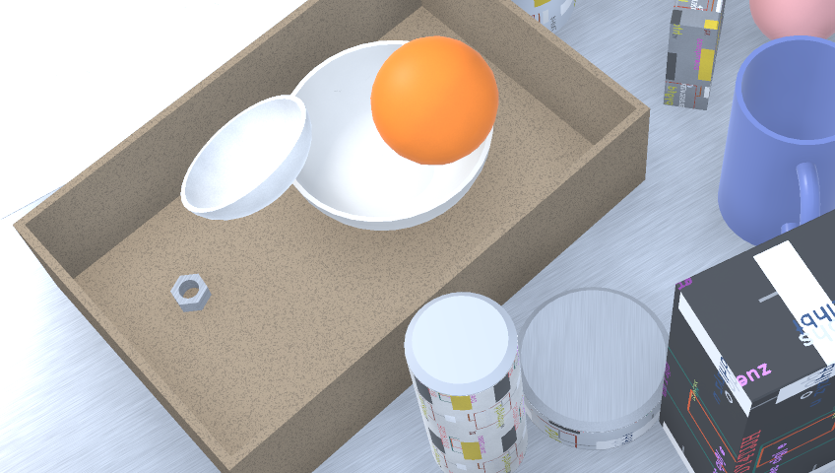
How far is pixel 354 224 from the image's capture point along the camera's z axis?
2.536 feet

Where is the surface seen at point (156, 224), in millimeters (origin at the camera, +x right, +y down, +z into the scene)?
(-160, -8, 837)

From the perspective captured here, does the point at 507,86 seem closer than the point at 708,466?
No

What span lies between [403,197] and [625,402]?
195 millimetres

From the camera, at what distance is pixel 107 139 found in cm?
204.9

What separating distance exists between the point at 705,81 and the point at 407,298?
21.9 centimetres

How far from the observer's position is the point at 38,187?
2.02 metres

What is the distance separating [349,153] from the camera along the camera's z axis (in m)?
0.84

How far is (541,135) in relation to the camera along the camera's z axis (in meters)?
0.84

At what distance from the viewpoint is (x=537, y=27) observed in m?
0.79

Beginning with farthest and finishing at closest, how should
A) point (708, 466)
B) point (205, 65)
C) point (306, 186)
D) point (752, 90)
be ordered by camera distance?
point (205, 65)
point (306, 186)
point (752, 90)
point (708, 466)

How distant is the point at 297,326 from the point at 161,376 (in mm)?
83

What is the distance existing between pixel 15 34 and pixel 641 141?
1612 mm

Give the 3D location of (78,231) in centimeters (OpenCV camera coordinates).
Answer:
(-19.8, -0.3, 79.8)

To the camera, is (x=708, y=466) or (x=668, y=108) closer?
(x=708, y=466)

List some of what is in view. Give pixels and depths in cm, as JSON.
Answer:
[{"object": "nut", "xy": [186, 285], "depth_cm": 80.7}, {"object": "mug", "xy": [769, 160], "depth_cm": 71.1}]

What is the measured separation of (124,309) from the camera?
2.657 ft

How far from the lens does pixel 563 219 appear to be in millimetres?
769
